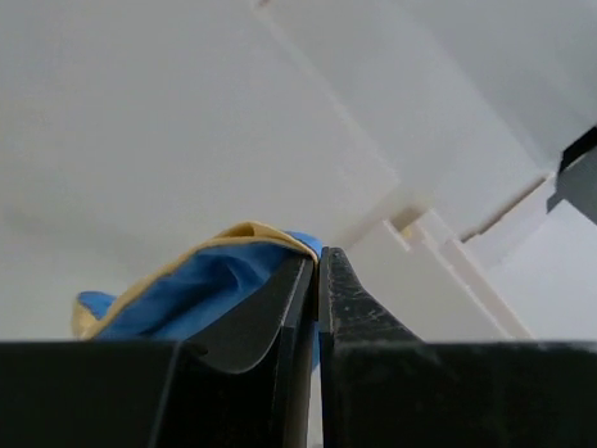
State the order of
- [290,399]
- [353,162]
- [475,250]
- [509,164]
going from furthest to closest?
[475,250]
[509,164]
[353,162]
[290,399]

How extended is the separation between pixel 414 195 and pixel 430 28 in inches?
18.02

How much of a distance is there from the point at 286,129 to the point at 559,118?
37.52 inches

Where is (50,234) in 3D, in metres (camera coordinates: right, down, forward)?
(-0.237, 0.009, 0.498)

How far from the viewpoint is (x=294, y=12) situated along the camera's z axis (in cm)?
46.4

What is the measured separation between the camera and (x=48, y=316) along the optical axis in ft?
1.983

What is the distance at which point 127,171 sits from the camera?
1.602 ft

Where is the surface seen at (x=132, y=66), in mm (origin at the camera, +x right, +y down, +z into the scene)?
(-131, -126, 402)

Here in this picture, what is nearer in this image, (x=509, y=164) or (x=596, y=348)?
(x=596, y=348)

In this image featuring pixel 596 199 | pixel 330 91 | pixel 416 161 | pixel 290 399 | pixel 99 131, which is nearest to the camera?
pixel 290 399

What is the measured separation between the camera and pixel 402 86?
2.207ft

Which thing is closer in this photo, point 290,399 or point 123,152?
point 290,399

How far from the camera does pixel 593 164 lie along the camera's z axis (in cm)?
386.5

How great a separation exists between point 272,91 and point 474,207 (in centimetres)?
101.7

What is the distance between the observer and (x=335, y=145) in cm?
68.2

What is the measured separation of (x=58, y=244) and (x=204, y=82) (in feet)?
0.723

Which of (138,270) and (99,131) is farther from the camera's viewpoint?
(138,270)

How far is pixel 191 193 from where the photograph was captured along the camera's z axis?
22.57 inches

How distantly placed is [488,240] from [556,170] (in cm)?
34.1

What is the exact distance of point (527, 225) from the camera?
1.958 m

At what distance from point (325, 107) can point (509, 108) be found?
548 millimetres

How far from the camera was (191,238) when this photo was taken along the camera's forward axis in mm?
646

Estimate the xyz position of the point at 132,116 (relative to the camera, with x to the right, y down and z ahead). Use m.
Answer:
(-0.142, -0.093, 0.440)
